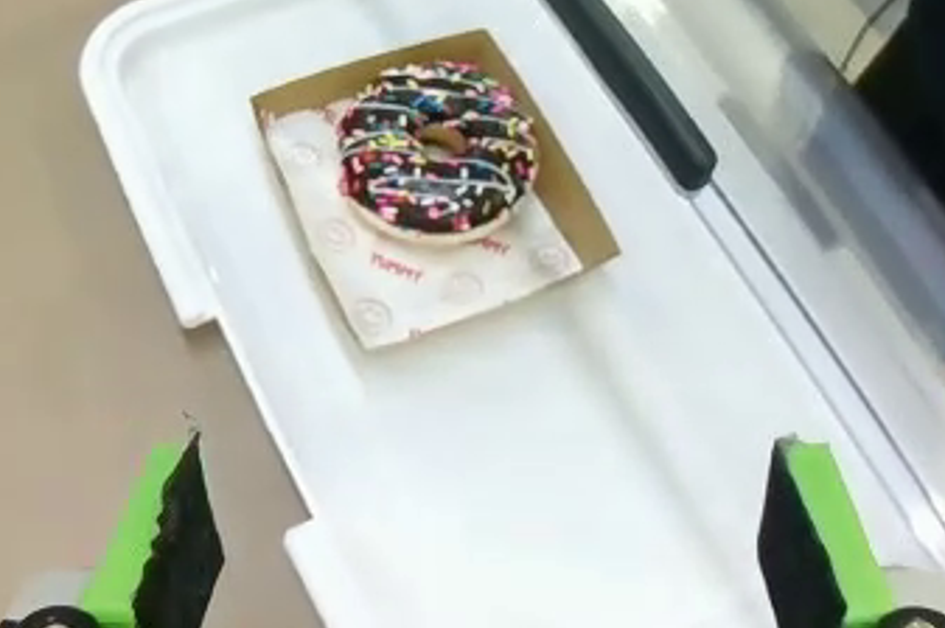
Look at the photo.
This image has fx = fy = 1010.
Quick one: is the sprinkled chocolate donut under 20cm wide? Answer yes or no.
yes

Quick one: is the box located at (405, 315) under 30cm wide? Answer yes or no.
yes

